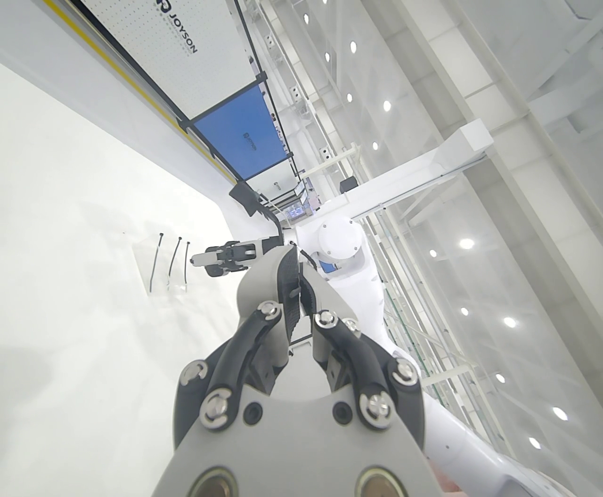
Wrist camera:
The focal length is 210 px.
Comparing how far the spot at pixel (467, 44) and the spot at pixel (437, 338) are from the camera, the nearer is the spot at pixel (467, 44).
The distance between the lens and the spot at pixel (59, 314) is 0.22 metres.
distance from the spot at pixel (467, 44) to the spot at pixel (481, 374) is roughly 4.84 metres
